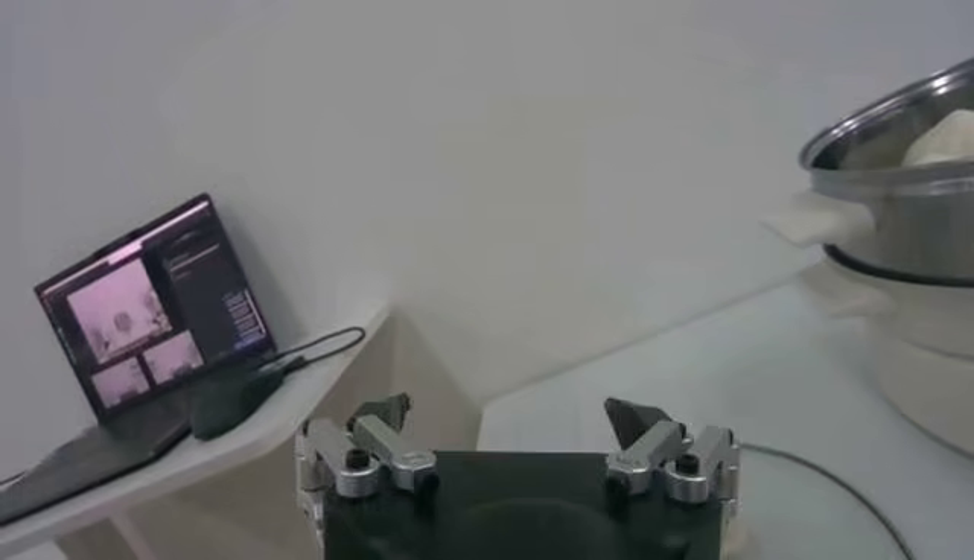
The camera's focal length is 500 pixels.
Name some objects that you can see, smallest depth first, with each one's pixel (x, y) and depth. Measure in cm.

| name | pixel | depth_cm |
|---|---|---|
| white steamer pot | [935, 318] | 31.0 |
| black computer mouse | [219, 404] | 49.7 |
| black laptop | [169, 303] | 75.7 |

